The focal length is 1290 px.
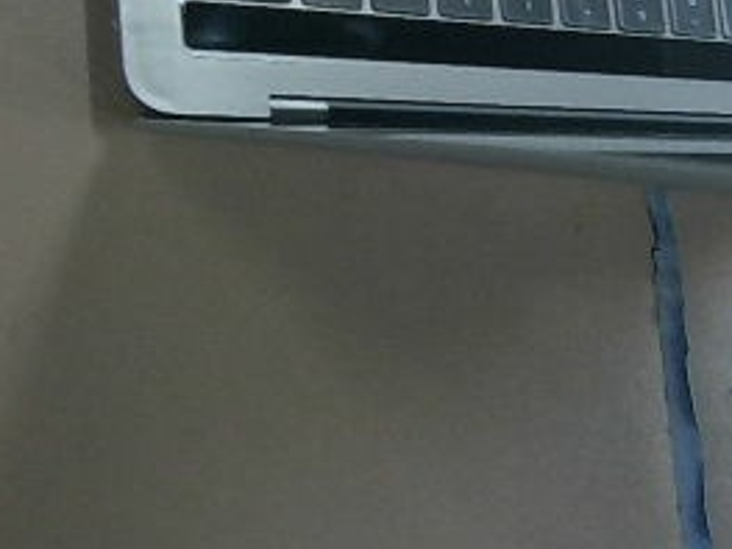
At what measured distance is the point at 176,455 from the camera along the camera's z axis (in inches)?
11.21

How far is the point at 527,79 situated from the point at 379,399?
9.3 cm

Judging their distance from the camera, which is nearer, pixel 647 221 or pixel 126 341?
pixel 126 341

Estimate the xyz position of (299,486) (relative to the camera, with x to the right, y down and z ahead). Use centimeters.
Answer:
(-1.5, 4.8, 29.6)

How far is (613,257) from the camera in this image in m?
0.347

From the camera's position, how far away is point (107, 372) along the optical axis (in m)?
0.281

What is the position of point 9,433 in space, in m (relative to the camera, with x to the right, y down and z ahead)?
(-0.073, 0.032, 0.270)

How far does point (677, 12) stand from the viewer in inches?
14.22

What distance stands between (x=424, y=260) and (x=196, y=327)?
0.202 feet

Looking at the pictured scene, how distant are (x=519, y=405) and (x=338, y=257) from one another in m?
0.061

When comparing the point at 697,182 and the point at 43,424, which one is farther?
the point at 697,182

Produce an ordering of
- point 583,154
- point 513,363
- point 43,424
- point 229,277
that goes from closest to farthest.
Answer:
point 43,424 < point 229,277 < point 513,363 < point 583,154

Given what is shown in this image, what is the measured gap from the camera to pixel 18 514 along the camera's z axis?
26.8 cm

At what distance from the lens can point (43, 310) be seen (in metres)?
0.277

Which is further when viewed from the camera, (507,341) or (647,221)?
(647,221)

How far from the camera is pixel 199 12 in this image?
0.295 meters

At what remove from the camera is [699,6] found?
366mm

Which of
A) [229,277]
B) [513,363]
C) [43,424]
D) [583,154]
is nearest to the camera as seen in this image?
[43,424]

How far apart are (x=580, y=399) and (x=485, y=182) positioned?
2.42 inches

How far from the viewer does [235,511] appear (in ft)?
0.947

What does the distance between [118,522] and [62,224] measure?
0.064 metres

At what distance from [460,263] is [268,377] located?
0.196 feet

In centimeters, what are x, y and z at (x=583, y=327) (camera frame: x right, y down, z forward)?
(5.7, 1.4, 33.9)
